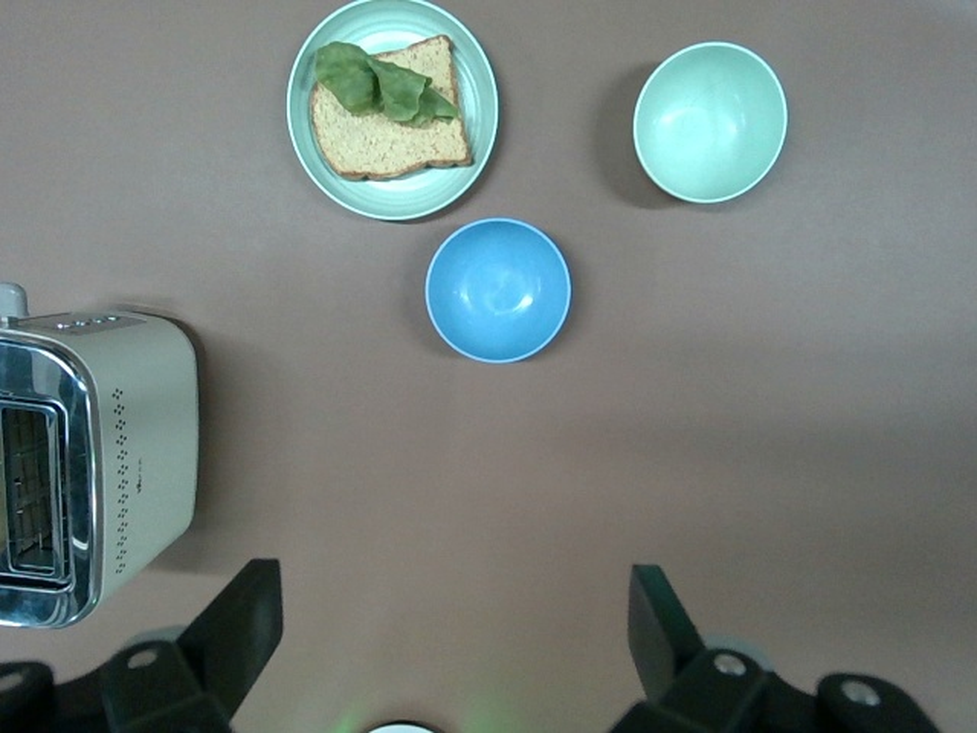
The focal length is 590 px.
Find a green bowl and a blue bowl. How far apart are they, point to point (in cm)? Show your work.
Green bowl: at (710, 113), depth ~ 55.8 cm
Blue bowl: at (496, 289), depth ~ 59.5 cm
Offset in the image plane ~ 26.0 cm
Depth offset = 59.5 - 55.8 = 3.7 cm
Distance = sqrt(offset in the image plane**2 + depth offset**2) = sqrt(26.0**2 + 3.7**2) = 26.3 cm
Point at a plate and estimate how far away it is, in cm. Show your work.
Position in the image: (377, 26)
Edge pixels: (287, 109), (498, 109)
Size in pixels = 498 - 287 = 211 px
Physical size ~ 19.8 cm
Depth = focal length * physical size / size in pixels = 590 * 19.8 / 211 = 55.4 cm
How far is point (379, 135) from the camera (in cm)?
55.9
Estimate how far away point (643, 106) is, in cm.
53.7
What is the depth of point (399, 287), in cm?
60.9
